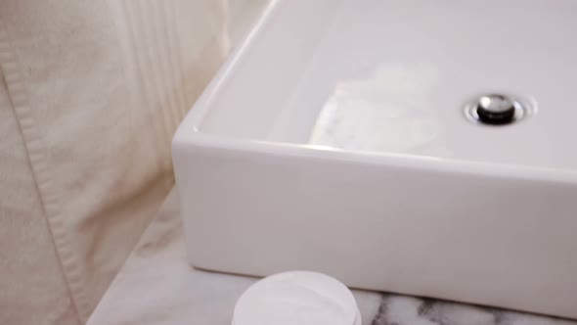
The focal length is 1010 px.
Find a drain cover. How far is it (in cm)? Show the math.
Pixel: (497, 110)
Endpoints: (465, 110), (533, 109)
Apparent span = sqrt((533 - 465)^2 + (110 - 109)^2) = 68 px
Actual span ≈ 6.4 cm
Distance = focal length * actual span / apparent span = 1010 * 6.4 / 68 = 95.1 cm
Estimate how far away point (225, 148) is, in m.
0.782
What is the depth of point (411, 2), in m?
1.059
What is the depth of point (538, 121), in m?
0.933
